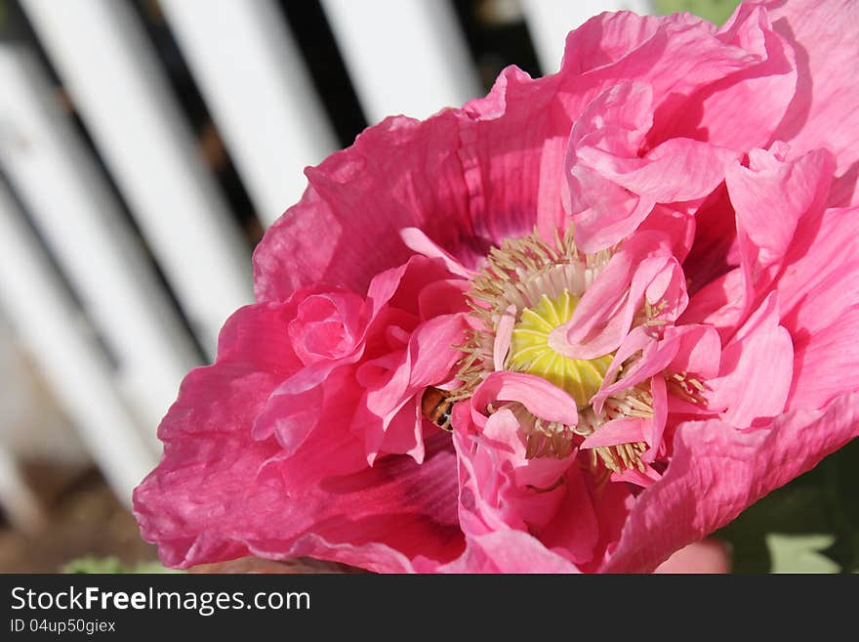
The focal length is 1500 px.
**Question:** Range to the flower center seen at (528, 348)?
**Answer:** The depth is 0.222 m.

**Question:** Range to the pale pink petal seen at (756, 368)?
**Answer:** The depth is 0.197 m.

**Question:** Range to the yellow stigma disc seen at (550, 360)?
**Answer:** The depth is 0.219 m.

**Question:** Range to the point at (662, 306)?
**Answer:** The depth is 0.210 m.

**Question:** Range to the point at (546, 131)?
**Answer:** The depth is 0.211 m.

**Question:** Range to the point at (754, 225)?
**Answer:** The depth is 0.196 m.

